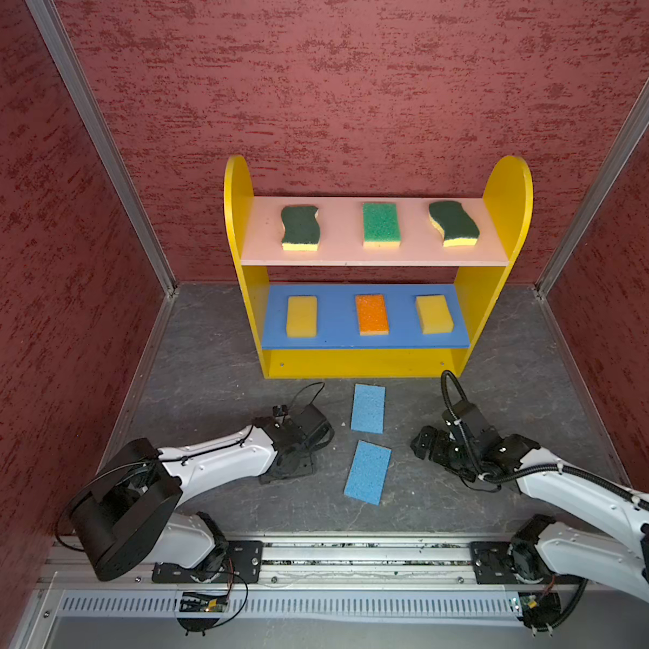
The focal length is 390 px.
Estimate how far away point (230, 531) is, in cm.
80.0
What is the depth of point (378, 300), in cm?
98.1
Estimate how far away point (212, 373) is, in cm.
103.8
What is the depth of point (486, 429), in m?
0.683
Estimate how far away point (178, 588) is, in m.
0.740
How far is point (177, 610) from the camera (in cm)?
72.0
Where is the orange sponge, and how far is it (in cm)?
(372, 317), 94.3 cm
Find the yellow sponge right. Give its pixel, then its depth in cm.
(436, 317), 93.7 cm
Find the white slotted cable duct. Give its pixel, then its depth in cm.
(166, 604), 72.2 cm
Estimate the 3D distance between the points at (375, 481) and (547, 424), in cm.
44.9
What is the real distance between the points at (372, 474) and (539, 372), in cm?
53.3
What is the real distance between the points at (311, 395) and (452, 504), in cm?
40.6
